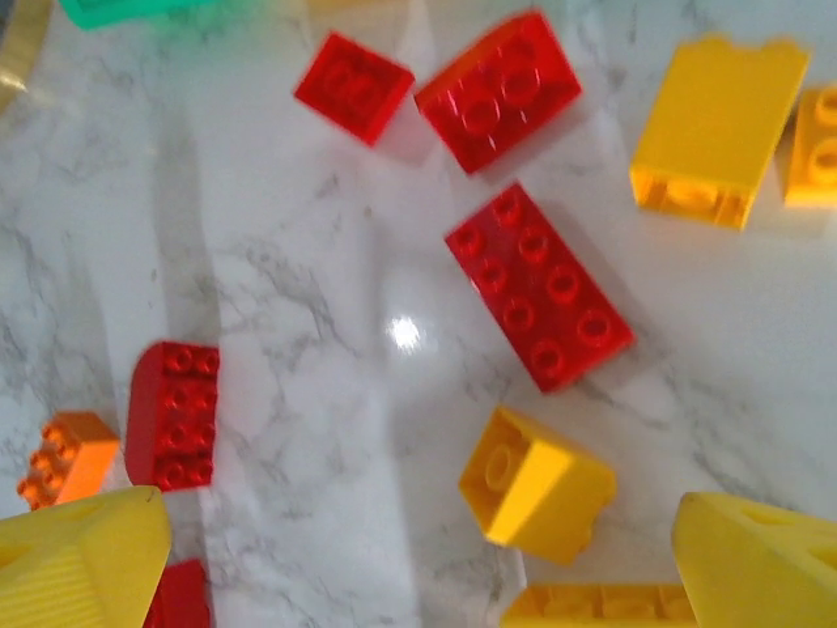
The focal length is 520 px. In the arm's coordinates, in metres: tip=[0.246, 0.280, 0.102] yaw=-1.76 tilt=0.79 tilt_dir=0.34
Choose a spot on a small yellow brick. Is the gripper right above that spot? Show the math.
Small yellow brick: at (536, 491)
Spot straight below the gripper: (514, 490)
Gap right in the picture ~ 0.005 m
Gap up in the picture ~ 0.000 m
Picture right, in the arm's axes = (cos(yaw), sin(yaw)) = (cos(-1.76), sin(-1.76)) = (-0.188, -0.982)
Picture up, in the arm's axes = (-sin(yaw), cos(yaw)) = (0.982, -0.188)
Move = gap right * picture right + gap up * picture up = 0.005 * (-0.188, -0.982) + 0.000 * (0.982, -0.188) = (-0.001, -0.005) m
Goal = tip + move = (0.246, 0.280) + (-0.001, -0.005) = (0.245, 0.275) m
Length of the move = sqrt((-0.001)**2 + (-0.005)**2) = 0.005 m
Lined up (within 0.02 m)? 0.005 < 0.02, so yes
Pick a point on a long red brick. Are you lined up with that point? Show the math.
Long red brick: at (539, 289)
Spot straight below the gripper: (514, 490)
Gap right in the picture ~ 0.007 m
Gap up in the picture ~ 0.058 m
Picture right, in the arm's axes = (cos(yaw), sin(yaw)) = (cos(-1.76), sin(-1.76)) = (-0.188, -0.982)
Picture up, in the arm's axes = (-sin(yaw), cos(yaw)) = (0.982, -0.188)
Move = gap right * picture right + gap up * picture up = 0.007 * (-0.188, -0.982) + 0.058 * (0.982, -0.188) = (0.056, -0.018) m
Goal = tip + move = (0.246, 0.280) + (0.056, -0.018) = (0.302, 0.262) m
Length of the move = sqrt(0.056**2 + (-0.018)**2) = 0.059 m
Lined up (within 0.02 m)? 0.059 >= 0.02, so no
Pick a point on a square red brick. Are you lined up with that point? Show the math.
Square red brick: at (171, 412)
Spot straight below the gripper: (514, 490)
Gap right in the picture ~ -0.149 m
Gap up in the picture ~ 0.024 m
Picture right, in the arm's axes = (cos(yaw), sin(yaw)) = (cos(-1.76), sin(-1.76)) = (-0.188, -0.982)
Picture up, in the arm's axes = (-sin(yaw), cos(yaw)) = (0.982, -0.188)
Move = gap right * picture right + gap up * picture up = -0.149 * (-0.188, -0.982) + 0.024 * (0.982, -0.188) = (0.052, 0.142) m
Goal = tip + move = (0.246, 0.280) + (0.052, 0.142) = (0.298, 0.422) m
Length of the move = sqrt(0.052**2 + 0.142**2) = 0.151 m
Lined up (within 0.02 m)? 0.151 >= 0.02, so no
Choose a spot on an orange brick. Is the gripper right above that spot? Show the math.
Orange brick: at (66, 458)
Spot straight below the gripper: (514, 490)
Gap right in the picture ~ -0.226 m
Gap up in the picture ~ 0.004 m
Picture right, in the arm's axes = (cos(yaw), sin(yaw)) = (cos(-1.76), sin(-1.76)) = (-0.188, -0.982)
Picture up, in the arm's axes = (-sin(yaw), cos(yaw)) = (0.982, -0.188)
Move = gap right * picture right + gap up * picture up = -0.226 * (-0.188, -0.982) + 0.004 * (0.982, -0.188) = (0.046, 0.221) m
Goal = tip + move = (0.246, 0.280) + (0.046, 0.221) = (0.292, 0.501) m
Length of the move = sqrt(0.046**2 + 0.221**2) = 0.226 m
Lined up (within 0.02 m)? 0.226 >= 0.02, so no
